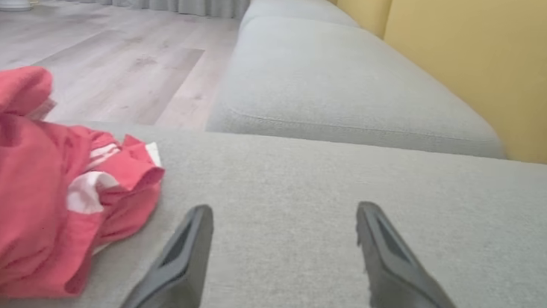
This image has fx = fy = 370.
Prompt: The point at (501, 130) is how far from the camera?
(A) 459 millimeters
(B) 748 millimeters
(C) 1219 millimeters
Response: B

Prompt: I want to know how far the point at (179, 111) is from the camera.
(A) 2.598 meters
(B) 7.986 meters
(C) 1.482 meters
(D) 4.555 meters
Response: C

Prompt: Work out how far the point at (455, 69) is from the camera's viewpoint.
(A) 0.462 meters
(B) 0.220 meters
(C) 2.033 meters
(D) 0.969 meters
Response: D

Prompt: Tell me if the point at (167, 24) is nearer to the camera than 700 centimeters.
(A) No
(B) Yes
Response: B

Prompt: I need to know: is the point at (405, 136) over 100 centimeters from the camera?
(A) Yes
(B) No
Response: B

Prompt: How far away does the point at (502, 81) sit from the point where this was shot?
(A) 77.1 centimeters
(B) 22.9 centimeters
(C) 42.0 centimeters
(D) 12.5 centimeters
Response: A

